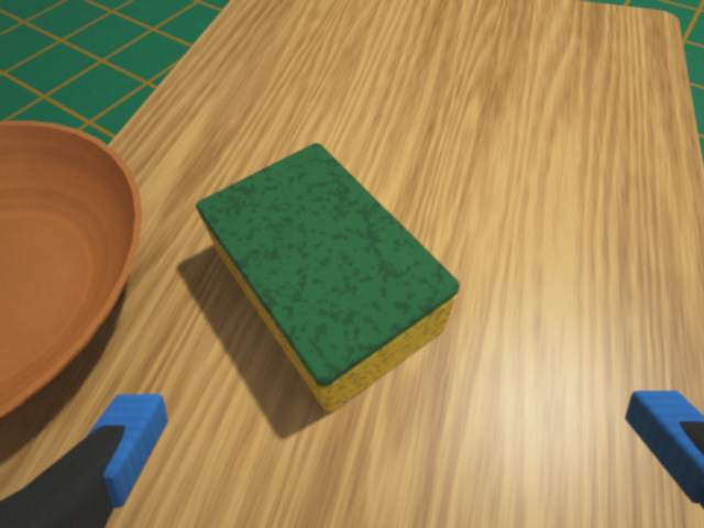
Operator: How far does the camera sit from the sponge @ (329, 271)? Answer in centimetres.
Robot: 17.3 centimetres.
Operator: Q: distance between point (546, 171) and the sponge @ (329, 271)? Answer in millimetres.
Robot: 152 millimetres.
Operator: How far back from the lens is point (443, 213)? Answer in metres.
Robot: 0.237 metres.
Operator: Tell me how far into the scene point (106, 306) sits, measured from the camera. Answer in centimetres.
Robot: 17.1 centimetres.
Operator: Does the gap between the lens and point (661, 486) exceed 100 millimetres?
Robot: Yes.
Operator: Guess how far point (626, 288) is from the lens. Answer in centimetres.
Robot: 21.0 centimetres.
